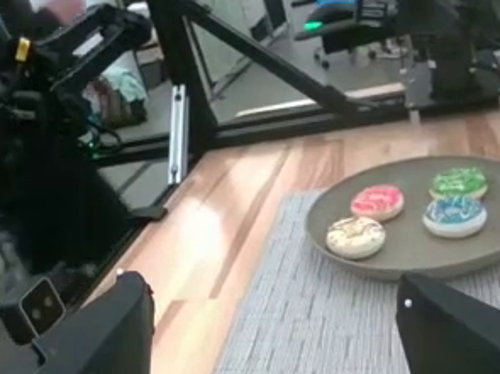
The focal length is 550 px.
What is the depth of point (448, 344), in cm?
8.5
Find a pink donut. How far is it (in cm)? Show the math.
Pixel: (378, 202)
Endpoints: (351, 203), (404, 203)
Apparent size = 404 - 351 = 53 px
Physical size ≈ 4.7 cm
Distance from the camera = focal length × physical size / apparent size = 550 × 4.7 / 53 = 48.8 cm
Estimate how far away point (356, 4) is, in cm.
54.0
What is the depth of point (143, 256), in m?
0.59
